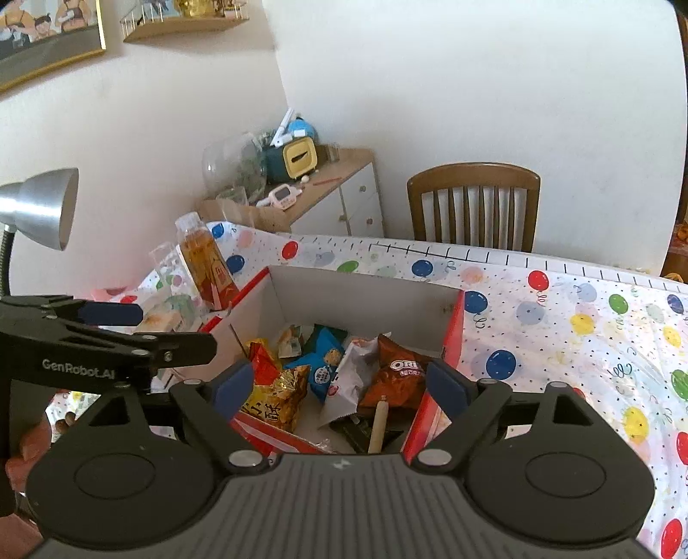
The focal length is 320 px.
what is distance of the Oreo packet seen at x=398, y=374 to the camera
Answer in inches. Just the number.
12.6
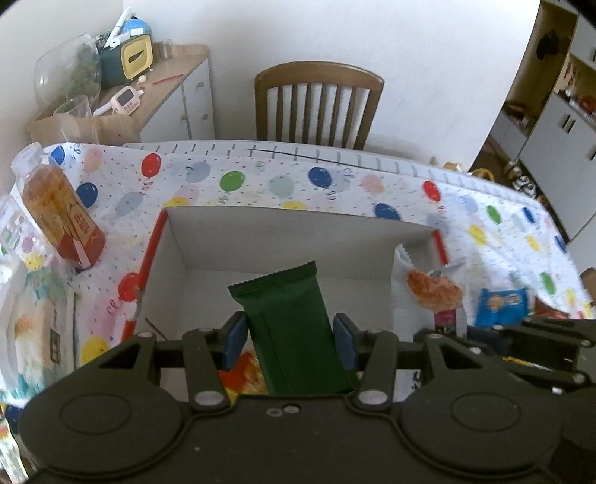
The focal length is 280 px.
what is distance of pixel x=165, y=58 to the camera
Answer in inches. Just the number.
29.5
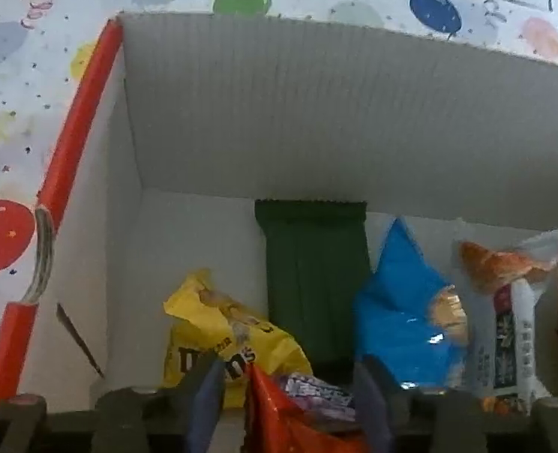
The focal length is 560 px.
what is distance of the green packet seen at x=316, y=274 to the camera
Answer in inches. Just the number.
9.8
